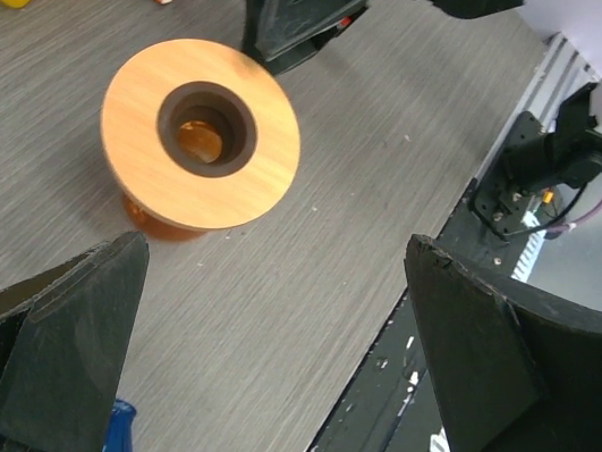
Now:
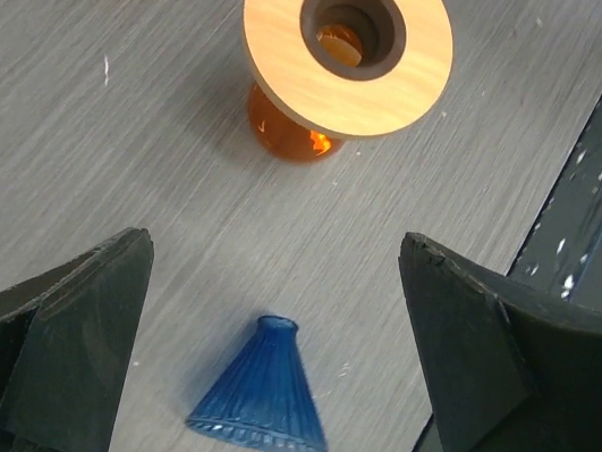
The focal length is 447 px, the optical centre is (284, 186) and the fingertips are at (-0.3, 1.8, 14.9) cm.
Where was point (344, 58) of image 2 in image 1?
[202, 153]
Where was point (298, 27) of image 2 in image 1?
[155, 122]
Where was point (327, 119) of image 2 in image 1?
[168, 209]
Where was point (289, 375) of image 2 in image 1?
out of view
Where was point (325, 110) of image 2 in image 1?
[169, 201]
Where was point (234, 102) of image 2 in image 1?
[109, 175]
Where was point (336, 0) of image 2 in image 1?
[197, 102]
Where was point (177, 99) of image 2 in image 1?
[51, 164]
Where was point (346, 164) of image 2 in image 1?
[214, 246]
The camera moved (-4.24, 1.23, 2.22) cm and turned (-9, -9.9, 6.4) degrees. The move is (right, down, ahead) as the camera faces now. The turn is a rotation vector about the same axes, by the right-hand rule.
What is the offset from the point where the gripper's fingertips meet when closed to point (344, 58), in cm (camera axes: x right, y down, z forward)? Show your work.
In image 1: (202, 153)
Lens distortion: small
With the camera's turn undone = (202, 153) rotated by (9, 9.9, -6.4) degrees = (272, 87)
Disparity in x = 272 − 344 = -72 px
Pixels from centre = 272 − 284 = -12 px
Depth = (focal length × move right − pixels from centre × move ahead) / disparity = (447 × (-4.24) − (-12) × 2.22) / (-72) = (-1895.28 − (-26.64)) / (-72) = -1868.64 / (-72) = 26.0 cm
Right of the camera = (x − centre x) × depth / focal length = (344 − 284) × 26.0 / 447 = 3.5 cm
Down from the camera = (y − centre y) × depth / focal length = (58 − 186) × 26.0 / 447 = -7.4 cm
From the fingertips = (right, down, depth) − fingertips = (3.5, -7.4, 26.0) − (-0.3, 1.8, 14.9) = (3.8, -9.2, 11.1) cm
Is that point where the fingertips would close? no
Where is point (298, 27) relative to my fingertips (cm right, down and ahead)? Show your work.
In image 1: (155, 122)
Lens distortion: small
With the camera's turn undone = (155, 122) rotated by (9, 9.9, -6.4) degrees = (222, 62)
Disparity in x = 222 − 298 = -76 px
Pixels from centre = 222 − 284 = -62 px
Depth = (focal length × move right − pixels from centre × move ahead) / disparity = (447 × (-4.24) − (-62) × 2.22) / (-76) = (-1895.28 − (-137.64)) / (-76) = -1757.64 / (-76) = 23.1 cm
Right of the camera = (x − centre x) × depth / focal length = (298 − 284) × 23.1 / 447 = 0.7 cm
Down from the camera = (y − centre y) × depth / focal length = (27 − 186) × 23.1 / 447 = -8.2 cm
From the fingertips = (right, down, depth) − fingertips = (0.7, -8.2, 23.1) − (-0.3, 1.8, 14.9) = (1.0, -10.0, 8.2) cm
Is that point where the fingertips would close? no
